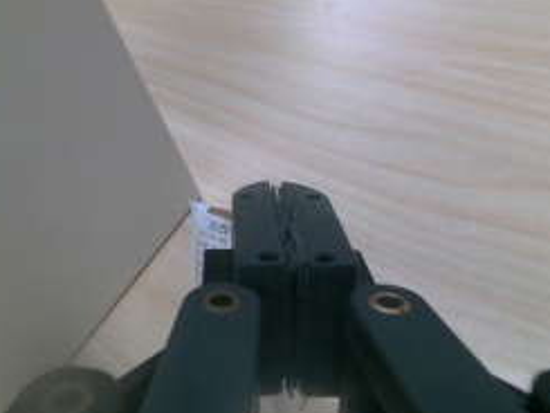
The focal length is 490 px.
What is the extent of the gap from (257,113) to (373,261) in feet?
0.334

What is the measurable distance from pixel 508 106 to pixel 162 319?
172 mm

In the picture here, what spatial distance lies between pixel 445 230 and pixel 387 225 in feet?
0.069

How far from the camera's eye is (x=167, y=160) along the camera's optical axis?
0.631ft

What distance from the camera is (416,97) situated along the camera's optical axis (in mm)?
233

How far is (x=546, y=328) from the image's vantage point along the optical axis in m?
0.163

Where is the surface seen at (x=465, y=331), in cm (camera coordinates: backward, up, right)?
(-16.7, -4.1, 6.2)

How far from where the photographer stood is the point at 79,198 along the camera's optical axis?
16.2cm

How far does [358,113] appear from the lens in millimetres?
234

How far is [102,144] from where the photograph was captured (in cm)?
16.2

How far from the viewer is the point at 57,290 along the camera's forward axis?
16.7 centimetres

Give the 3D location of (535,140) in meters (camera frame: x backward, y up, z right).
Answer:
(-0.206, 0.027, 0.105)

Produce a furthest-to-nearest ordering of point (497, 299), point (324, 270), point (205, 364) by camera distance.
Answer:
point (497, 299), point (324, 270), point (205, 364)

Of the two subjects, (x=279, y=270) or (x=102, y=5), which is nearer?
(x=279, y=270)

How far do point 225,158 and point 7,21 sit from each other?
125 millimetres

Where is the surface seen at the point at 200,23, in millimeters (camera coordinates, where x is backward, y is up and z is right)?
(-308, 118, -48)

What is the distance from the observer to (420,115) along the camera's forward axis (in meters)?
0.226

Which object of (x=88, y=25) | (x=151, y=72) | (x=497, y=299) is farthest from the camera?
(x=151, y=72)

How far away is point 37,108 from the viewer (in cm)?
13.7

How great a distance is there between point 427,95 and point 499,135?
3.8cm

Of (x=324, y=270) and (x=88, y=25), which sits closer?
(x=324, y=270)

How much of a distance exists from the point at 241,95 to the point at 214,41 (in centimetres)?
5.6

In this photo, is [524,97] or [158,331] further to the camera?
[524,97]
